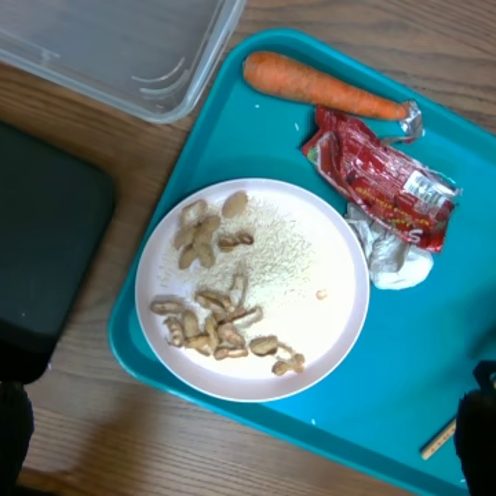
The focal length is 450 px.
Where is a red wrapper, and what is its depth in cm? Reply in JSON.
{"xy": [383, 179], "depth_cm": 34.6}
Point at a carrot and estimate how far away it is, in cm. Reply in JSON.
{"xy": [279, 76], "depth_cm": 31.8}
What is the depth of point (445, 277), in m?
0.382
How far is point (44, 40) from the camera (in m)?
0.330
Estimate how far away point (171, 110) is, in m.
0.340
